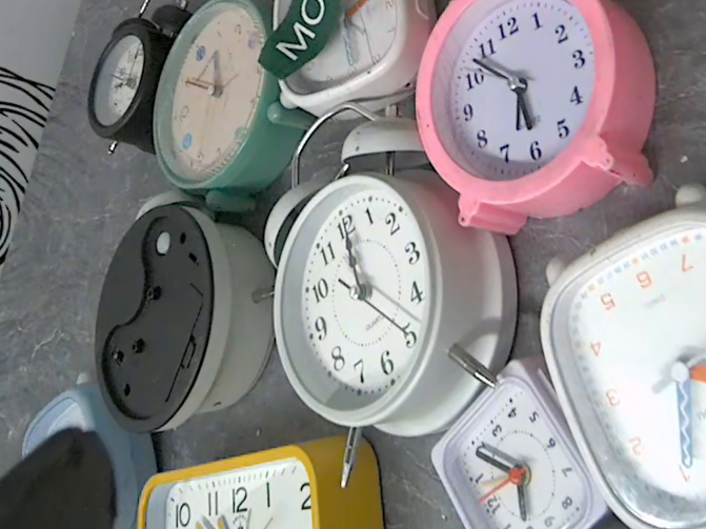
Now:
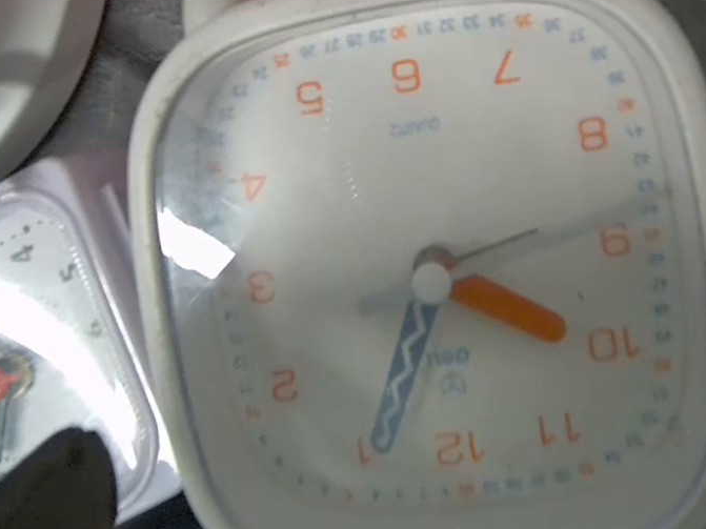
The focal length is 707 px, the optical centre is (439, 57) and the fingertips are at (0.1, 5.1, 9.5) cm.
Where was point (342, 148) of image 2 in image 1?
[627, 320]
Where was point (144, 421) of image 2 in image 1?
[584, 479]
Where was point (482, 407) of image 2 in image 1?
out of view
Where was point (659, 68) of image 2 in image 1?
out of view
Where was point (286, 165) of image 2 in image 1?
[607, 335]
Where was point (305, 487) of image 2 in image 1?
[662, 499]
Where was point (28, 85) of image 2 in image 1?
[496, 333]
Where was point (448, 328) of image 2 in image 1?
[700, 396]
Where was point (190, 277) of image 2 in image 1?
[582, 399]
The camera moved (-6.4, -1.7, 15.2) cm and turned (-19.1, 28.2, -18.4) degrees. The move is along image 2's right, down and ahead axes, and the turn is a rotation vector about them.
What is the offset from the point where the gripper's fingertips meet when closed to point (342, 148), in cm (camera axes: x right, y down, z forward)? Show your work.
Match in image 1: (627, 320)
Lens distortion: small, but non-square pixels can throw off triangulation
Estimated depth ≈ 11.4 cm
Right of the camera = (x - centre x) × depth / focal length = (342 - 439) × 11.4 / 707 = -1.6 cm
Down from the camera = (y - centre y) × depth / focal length = (148 - 57) × 11.4 / 707 = 1.5 cm
From the fingertips = (right, down, depth) - fingertips = (-1.6, 1.5, 11.4) - (0.1, 5.1, 9.5) = (-1.7, -3.6, 1.9) cm
If I closed now, would that point be between the fingertips? no
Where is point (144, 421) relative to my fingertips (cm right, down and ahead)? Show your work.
Match in image 1: (584, 479)
Lens distortion: small, but non-square pixels can throw off triangulation
Estimated depth ≈ 12.5 cm
Right of the camera ≈ -5.2 cm
Down from the camera ≈ 6.0 cm
From the fingertips = (right, down, depth) - fingertips = (-5.2, 6.0, 12.5) - (0.1, 5.1, 9.5) = (-5.3, 0.9, 3.0) cm
If I closed now, would that point be between the fingertips? no
